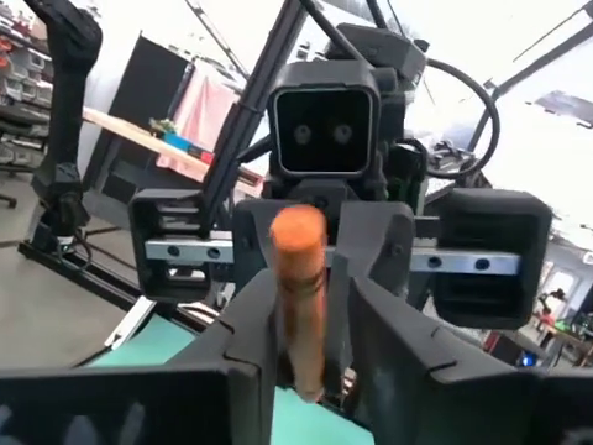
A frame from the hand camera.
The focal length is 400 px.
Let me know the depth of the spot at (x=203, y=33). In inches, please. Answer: It's about 145.8 inches away.
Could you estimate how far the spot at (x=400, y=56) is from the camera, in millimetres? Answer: Depth: 222 millimetres.
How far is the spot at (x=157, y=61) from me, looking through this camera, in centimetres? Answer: It's roughly 354.3 centimetres from the lens.
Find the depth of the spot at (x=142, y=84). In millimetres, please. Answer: It's about 3540 millimetres away.
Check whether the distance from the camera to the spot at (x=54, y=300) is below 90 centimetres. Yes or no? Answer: No
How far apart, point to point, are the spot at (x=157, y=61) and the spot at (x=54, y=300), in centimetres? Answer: Just about 236.1 centimetres.
